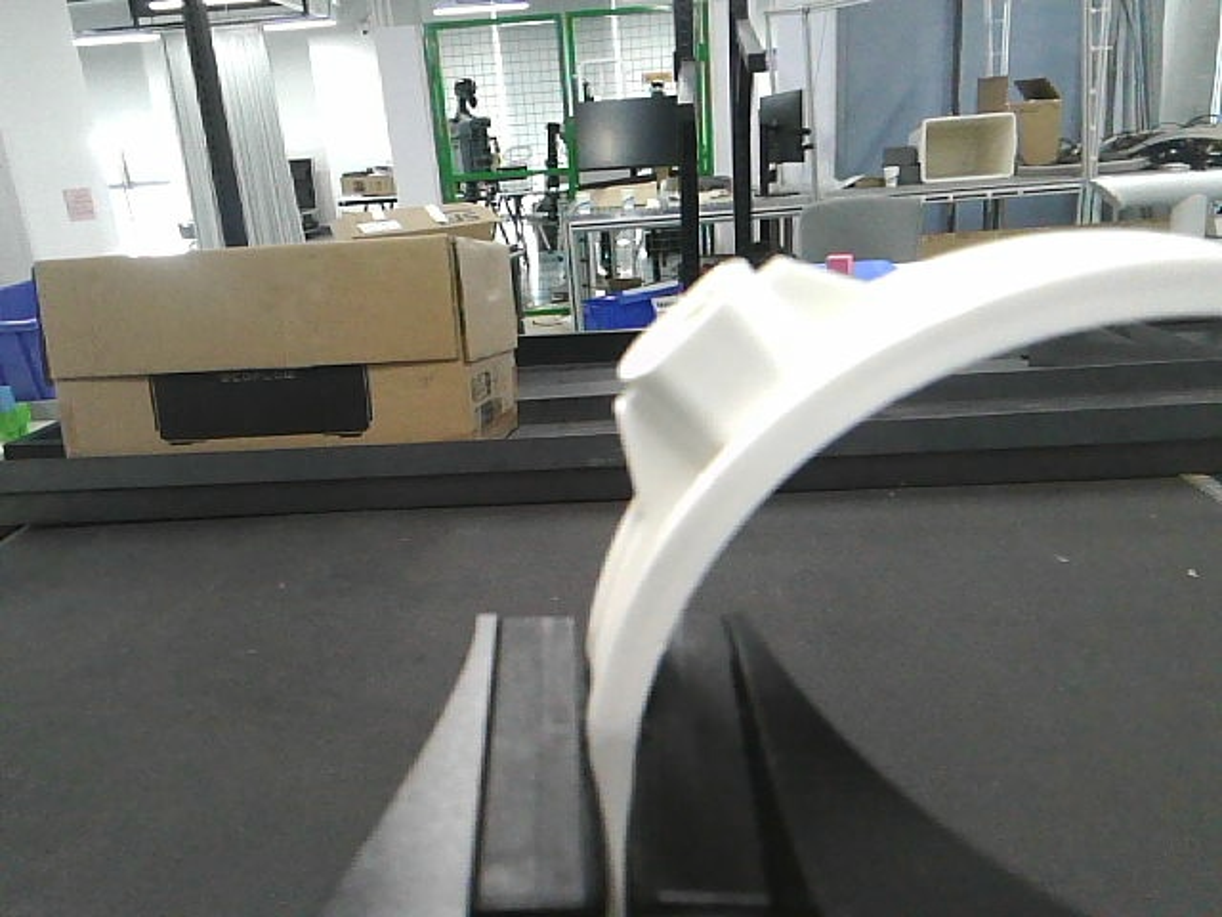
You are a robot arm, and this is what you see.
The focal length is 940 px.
width (the brown cardboard box at [375, 342]): 0.215 m
